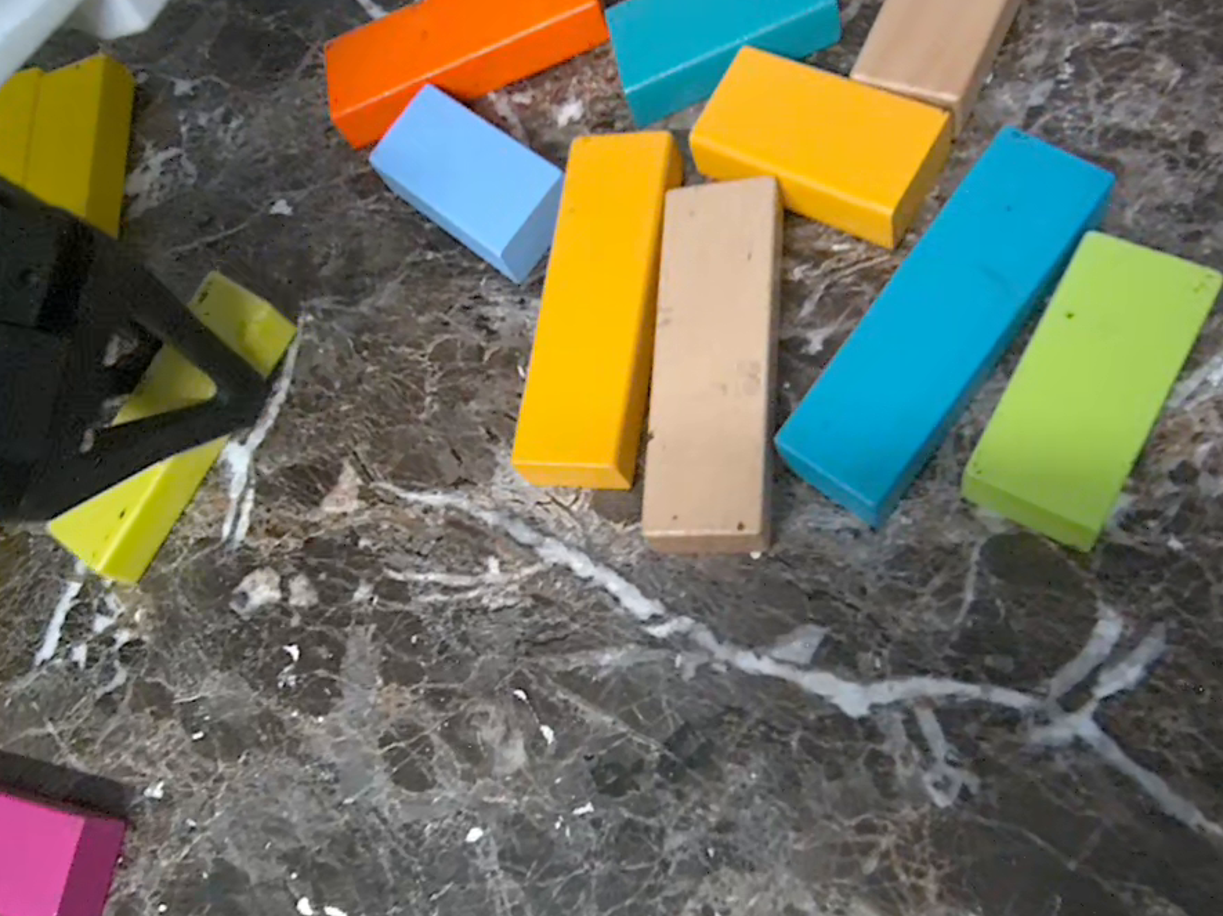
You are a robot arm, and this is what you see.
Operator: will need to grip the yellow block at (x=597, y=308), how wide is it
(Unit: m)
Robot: 0.031 m
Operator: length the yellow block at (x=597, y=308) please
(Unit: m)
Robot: 0.093 m
